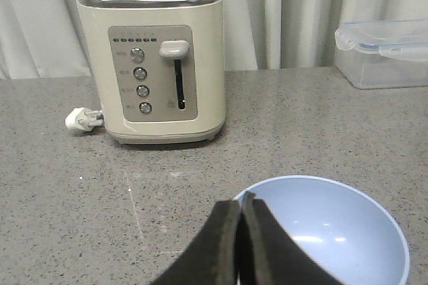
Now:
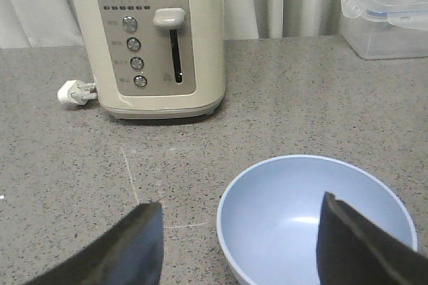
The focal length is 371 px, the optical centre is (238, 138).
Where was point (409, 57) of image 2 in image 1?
[401, 87]
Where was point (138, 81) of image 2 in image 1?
[143, 108]
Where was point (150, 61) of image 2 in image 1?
[155, 89]
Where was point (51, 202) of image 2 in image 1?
[57, 223]
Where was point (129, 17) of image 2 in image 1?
[136, 49]
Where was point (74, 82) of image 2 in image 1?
[82, 109]
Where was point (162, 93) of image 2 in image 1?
[165, 119]
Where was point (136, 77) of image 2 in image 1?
[141, 104]
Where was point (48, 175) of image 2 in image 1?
[54, 197]
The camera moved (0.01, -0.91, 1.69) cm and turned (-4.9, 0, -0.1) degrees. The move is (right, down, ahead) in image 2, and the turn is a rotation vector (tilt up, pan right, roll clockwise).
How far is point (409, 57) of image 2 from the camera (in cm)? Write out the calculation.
Match in image 1: (401, 87)
Lens distortion: small
Corrected for the turn = (401, 87) rotated by (4.9, 0, 0.1) degrees = (404, 54)
Shift in x = 404 − 409 = -5 px, too small to triangulate
Depth ≈ 58.3 cm
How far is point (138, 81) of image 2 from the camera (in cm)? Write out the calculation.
Match in image 1: (143, 108)
Lens distortion: small
Corrected for the turn = (143, 108) rotated by (4.9, 0, 0.1) degrees = (142, 76)
Shift in y = 76 − 81 = -5 px, too small to triangulate
Depth ≈ 39.8 cm
